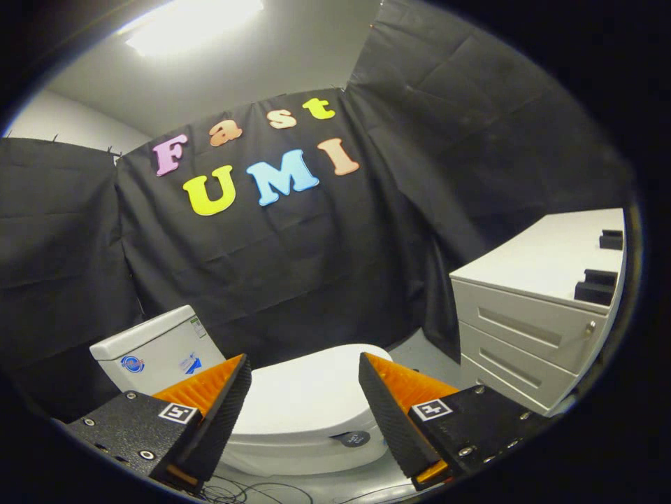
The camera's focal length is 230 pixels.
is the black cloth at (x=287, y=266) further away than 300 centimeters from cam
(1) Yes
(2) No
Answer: (2) No
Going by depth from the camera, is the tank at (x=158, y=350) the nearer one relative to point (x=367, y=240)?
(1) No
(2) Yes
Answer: (2) Yes
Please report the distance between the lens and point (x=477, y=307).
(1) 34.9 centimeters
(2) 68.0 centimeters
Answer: (1) 34.9 centimeters
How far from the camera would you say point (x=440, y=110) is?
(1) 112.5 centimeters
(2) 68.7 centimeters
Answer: (2) 68.7 centimeters
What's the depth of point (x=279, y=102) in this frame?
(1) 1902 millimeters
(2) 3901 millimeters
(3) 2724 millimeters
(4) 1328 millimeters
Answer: (4) 1328 millimeters
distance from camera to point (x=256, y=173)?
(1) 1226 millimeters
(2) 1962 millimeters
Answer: (1) 1226 millimeters
